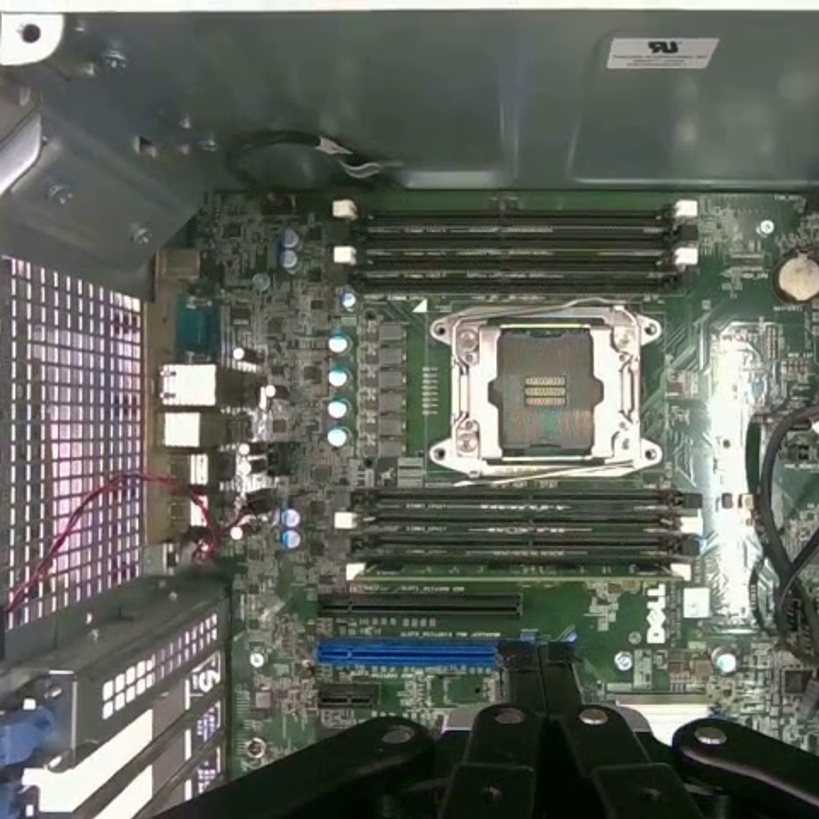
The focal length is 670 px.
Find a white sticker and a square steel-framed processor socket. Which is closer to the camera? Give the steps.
White sticker: pixel (661, 52), depth ≈ 19.5 cm
Square steel-framed processor socket: pixel (545, 391), depth ≈ 30.3 cm
Comparison: 19.5 < 30.3
Closer to the camera: white sticker
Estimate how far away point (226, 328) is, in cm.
30.9
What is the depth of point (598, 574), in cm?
30.3
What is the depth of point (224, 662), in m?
0.302
